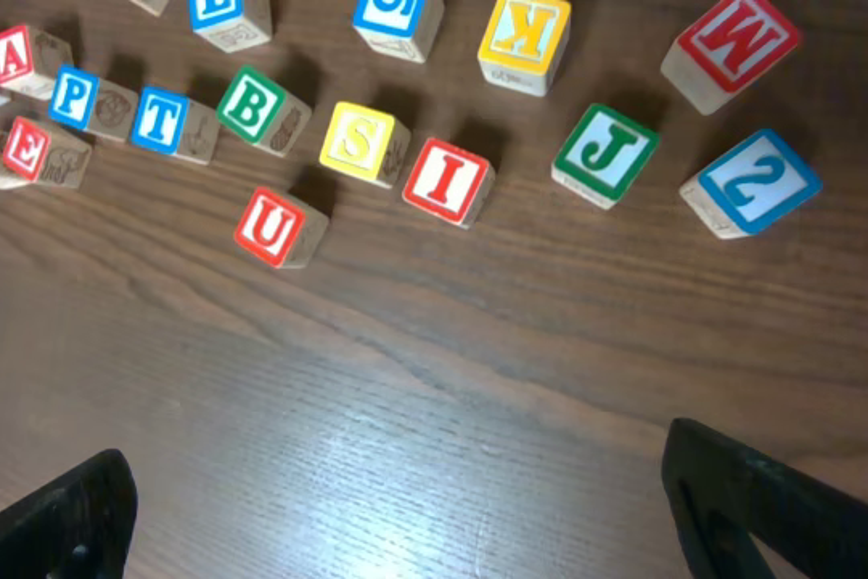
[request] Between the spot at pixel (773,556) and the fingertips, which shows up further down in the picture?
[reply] The spot at pixel (773,556) is further down in the picture.
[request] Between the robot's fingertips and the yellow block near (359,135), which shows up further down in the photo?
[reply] The robot's fingertips are further down in the photo.
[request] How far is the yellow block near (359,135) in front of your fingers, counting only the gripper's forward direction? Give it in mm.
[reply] 172 millimetres more.
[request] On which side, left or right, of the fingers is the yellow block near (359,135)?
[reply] Left, that's it.
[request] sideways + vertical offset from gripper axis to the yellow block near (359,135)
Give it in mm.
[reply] You'd move 11 millimetres left and 35 millimetres up.
